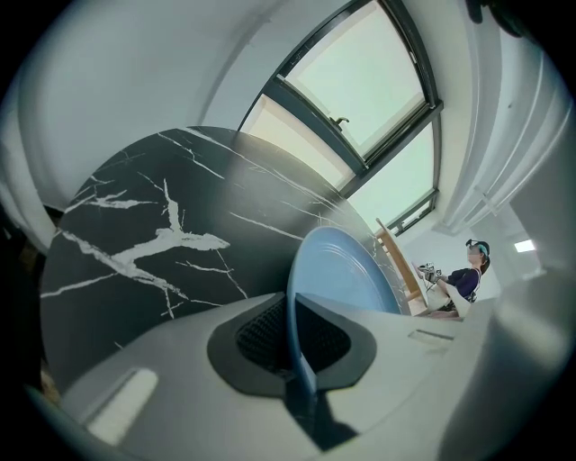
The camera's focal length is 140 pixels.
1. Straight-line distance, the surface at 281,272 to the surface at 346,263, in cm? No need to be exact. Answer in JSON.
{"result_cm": 12}
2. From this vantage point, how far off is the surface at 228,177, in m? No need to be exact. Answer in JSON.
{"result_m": 0.17}
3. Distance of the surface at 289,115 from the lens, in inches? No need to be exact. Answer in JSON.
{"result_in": 22}
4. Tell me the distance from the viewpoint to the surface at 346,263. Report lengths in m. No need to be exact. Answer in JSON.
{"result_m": 0.20}
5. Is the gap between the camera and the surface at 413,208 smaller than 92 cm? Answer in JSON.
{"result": false}
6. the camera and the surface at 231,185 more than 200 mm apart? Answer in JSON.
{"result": false}
